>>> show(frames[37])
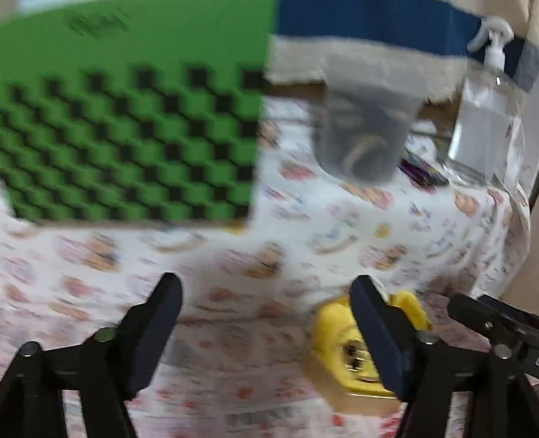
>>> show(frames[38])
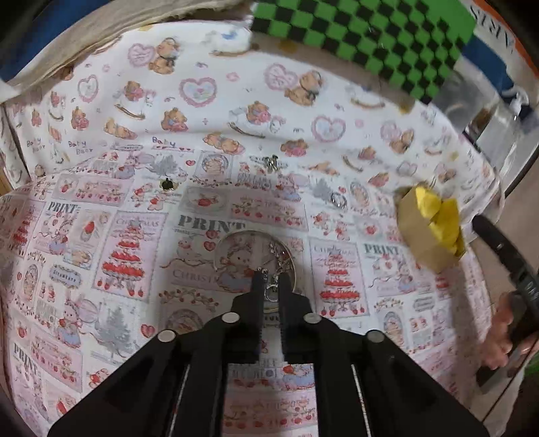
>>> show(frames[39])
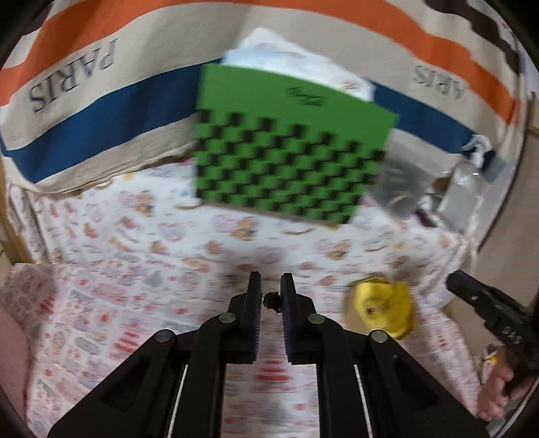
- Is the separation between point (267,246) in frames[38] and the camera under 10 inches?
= Yes.
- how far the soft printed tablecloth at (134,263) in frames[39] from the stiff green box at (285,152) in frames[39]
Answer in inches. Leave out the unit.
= 11.0
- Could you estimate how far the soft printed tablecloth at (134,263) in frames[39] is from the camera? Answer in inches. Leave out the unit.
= 10.9
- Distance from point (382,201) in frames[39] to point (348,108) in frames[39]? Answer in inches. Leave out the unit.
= 7.2
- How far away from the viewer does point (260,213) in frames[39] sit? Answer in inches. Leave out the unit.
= 9.4
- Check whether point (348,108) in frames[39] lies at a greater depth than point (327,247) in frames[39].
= No.
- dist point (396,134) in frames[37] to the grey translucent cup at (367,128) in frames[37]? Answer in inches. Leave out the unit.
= 1.1
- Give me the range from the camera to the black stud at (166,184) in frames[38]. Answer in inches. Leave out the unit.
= 6.9
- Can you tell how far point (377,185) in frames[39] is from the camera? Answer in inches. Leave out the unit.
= 11.4
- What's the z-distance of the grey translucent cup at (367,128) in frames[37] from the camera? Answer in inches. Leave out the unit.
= 8.4
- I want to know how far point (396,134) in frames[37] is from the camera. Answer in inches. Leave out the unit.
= 8.5
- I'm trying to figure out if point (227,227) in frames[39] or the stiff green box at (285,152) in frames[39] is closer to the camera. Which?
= stiff green box at (285,152) in frames[39]
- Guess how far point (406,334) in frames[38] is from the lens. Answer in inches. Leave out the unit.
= 5.7
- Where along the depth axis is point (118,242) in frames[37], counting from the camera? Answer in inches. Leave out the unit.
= 7.6
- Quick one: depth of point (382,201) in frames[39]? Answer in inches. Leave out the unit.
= 11.0
